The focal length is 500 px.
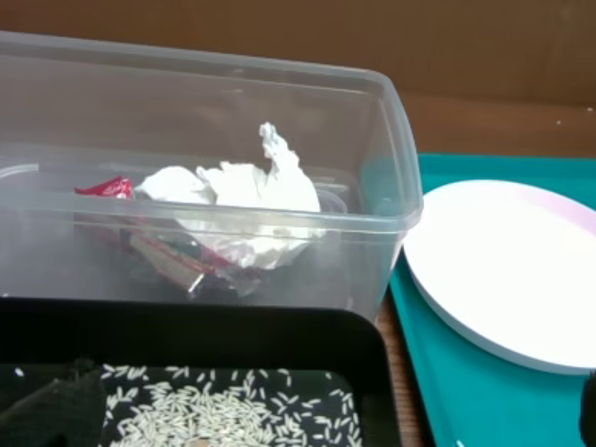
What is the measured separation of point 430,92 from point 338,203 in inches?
11.41

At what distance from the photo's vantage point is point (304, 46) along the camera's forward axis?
0.58 m

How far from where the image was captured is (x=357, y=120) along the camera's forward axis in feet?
1.22

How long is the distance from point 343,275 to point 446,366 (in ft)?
0.30

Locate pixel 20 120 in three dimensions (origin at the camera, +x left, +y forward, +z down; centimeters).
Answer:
(20.6, 39.1, -7.7)

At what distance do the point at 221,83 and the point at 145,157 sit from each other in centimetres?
9.3

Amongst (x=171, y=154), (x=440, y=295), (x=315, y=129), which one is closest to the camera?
(x=440, y=295)

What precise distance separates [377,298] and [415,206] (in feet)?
0.20

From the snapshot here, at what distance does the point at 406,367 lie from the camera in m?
0.28

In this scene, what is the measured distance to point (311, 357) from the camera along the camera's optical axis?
274 mm

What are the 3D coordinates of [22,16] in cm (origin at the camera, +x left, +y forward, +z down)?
(30.2, 57.0, -22.8)

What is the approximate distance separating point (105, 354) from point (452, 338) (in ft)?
0.65

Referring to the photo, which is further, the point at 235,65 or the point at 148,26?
the point at 148,26

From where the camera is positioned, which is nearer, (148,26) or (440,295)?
(440,295)

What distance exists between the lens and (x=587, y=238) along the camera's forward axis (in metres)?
0.38

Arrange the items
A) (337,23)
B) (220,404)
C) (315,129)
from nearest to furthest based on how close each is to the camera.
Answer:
(220,404) < (315,129) < (337,23)

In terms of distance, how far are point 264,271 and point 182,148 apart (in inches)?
7.38

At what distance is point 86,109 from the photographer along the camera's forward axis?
38.5 centimetres

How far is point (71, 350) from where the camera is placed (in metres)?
0.27

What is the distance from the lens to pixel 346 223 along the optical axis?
0.22 metres

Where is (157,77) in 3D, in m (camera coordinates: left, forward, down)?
(0.100, 0.367, -0.105)

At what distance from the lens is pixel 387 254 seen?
240 mm
